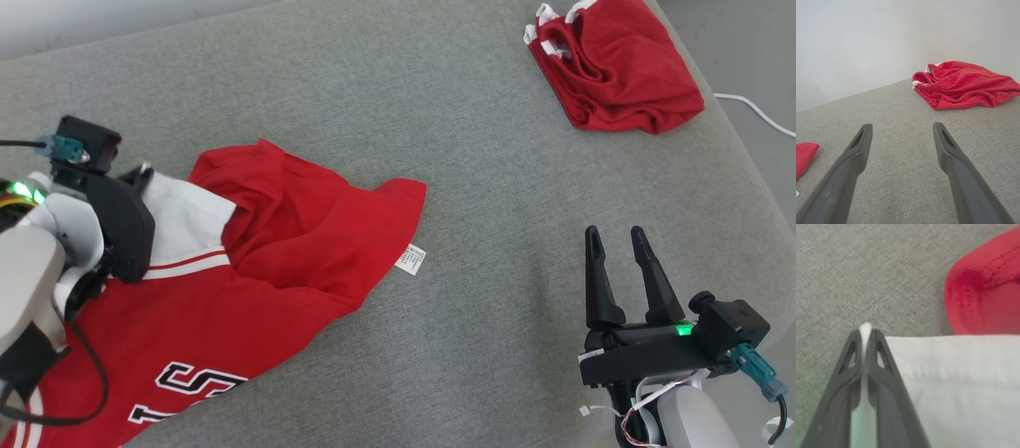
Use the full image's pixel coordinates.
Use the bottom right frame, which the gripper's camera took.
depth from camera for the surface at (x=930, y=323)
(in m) 0.117 metres
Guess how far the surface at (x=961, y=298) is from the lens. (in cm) 11.6 centimetres
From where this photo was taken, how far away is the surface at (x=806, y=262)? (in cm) 12.3 centimetres
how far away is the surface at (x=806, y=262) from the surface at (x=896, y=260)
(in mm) 49 millimetres
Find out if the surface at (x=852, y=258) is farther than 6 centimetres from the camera yes
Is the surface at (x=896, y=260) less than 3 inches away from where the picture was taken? no
